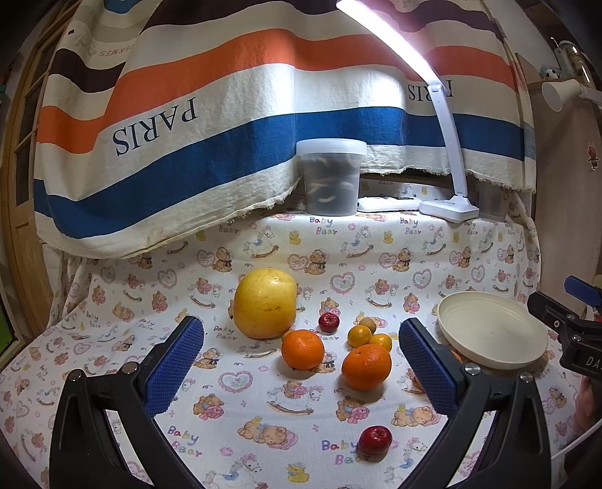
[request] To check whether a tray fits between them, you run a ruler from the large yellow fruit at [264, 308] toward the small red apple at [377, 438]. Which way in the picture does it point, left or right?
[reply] right
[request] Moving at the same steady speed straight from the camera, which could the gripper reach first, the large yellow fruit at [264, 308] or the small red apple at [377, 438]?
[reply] the small red apple
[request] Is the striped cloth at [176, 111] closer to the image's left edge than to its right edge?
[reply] yes
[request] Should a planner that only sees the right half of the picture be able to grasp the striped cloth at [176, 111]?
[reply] no
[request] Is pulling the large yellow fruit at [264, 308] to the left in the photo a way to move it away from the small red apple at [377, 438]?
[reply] yes
